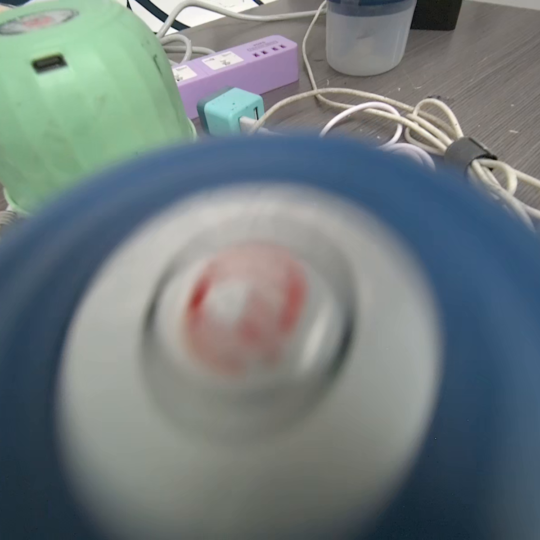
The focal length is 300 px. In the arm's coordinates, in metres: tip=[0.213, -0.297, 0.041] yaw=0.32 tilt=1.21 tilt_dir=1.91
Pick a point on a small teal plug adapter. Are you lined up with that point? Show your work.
Small teal plug adapter: pixel (231, 104)
Going straight down, the gripper lands at: (274, 452)
Gap right in the image ≈ -0.028 m
Gap up in the image ≈ 0.221 m
Image right, in the arm's axes = (cos(yaw), sin(yaw)) = (cos(0.32), sin(0.32)) = (0.949, 0.315)
Image up, in the arm's axes = (-sin(yaw), cos(yaw)) = (-0.315, 0.949)
Move = gap right * image right + gap up * image up = -0.028 * (0.949, 0.315) + 0.221 * (-0.315, 0.949) = (-0.096, 0.201) m
Goal = tip + move = (0.213, -0.297) + (-0.096, 0.201) = (0.117, -0.096) m
Distance to move = sqrt((-0.096)^2 + 0.201^2) = 0.223 m
Lined up (within 0.02 m)? 0.223 >= 0.02, so no
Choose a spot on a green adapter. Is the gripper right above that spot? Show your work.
Green adapter: pixel (58, 85)
Going straight down, the gripper lands at: (274, 452)
Gap right in the image ≈ -0.066 m
Gap up in the image ≈ 0.081 m
Image right, in the arm's axes = (cos(yaw), sin(yaw)) = (cos(0.32), sin(0.32)) = (0.949, 0.315)
Image up, in the arm's axes = (-sin(yaw), cos(yaw)) = (-0.315, 0.949)
Move = gap right * image right + gap up * image up = -0.066 * (0.949, 0.315) + 0.081 * (-0.315, 0.949) = (-0.088, 0.056) m
Goal = tip + move = (0.213, -0.297) + (-0.088, 0.056) = (0.125, -0.241) m
Distance to move = sqrt((-0.088)^2 + 0.056^2) = 0.104 m
Lined up (within 0.02 m)? 0.104 >= 0.02, so no
